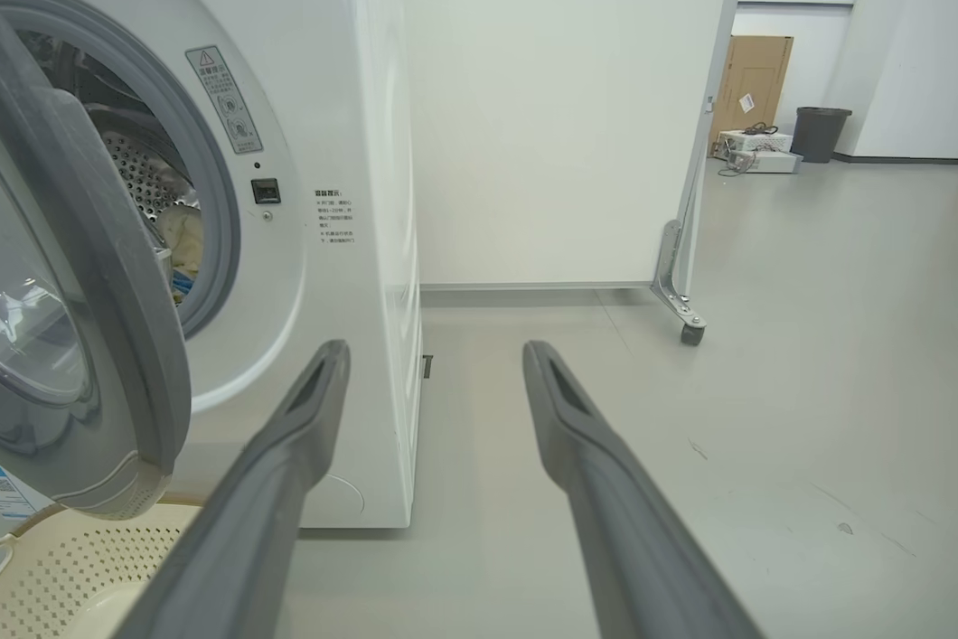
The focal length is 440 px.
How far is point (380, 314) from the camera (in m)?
0.404
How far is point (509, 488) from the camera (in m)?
0.639
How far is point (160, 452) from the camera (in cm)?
25.6
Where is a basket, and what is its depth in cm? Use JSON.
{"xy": [62, 587], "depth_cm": 48.9}
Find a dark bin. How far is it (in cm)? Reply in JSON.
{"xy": [818, 120], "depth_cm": 230.5}
